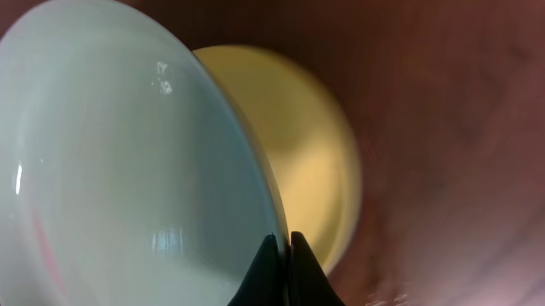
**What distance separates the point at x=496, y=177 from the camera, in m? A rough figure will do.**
0.18 metres

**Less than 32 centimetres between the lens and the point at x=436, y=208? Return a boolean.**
true

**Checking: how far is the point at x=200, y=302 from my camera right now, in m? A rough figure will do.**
0.11 metres

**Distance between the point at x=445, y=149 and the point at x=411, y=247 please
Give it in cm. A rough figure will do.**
6 centimetres

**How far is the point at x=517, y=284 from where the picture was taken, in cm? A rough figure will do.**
17 centimetres

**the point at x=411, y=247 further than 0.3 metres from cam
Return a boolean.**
false

